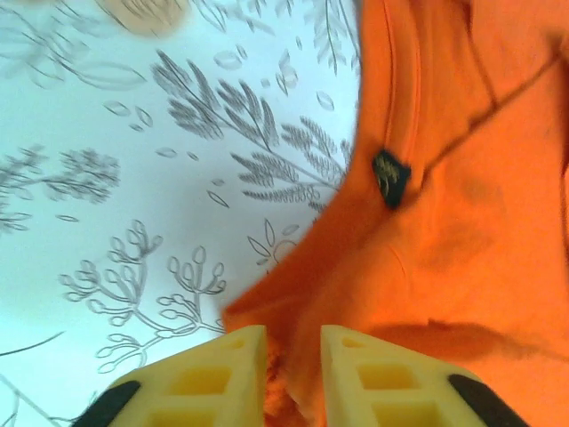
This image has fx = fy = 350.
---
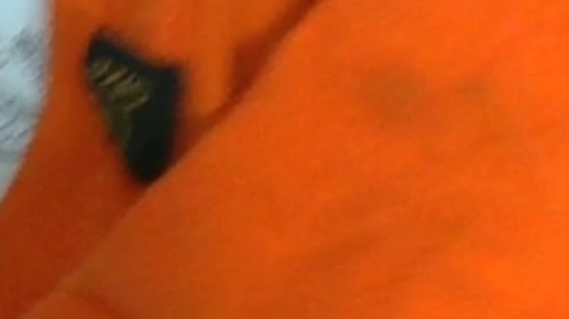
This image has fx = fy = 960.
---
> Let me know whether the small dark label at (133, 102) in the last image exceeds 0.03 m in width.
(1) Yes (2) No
2
